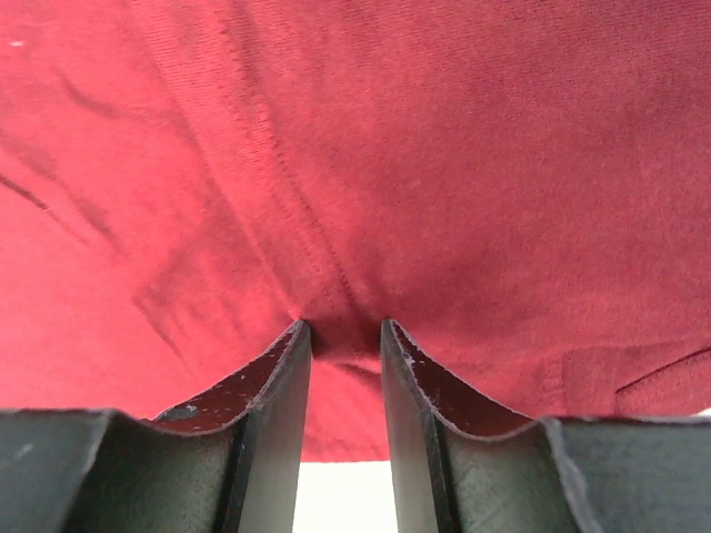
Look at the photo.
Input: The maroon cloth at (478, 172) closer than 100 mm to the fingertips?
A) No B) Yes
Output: B
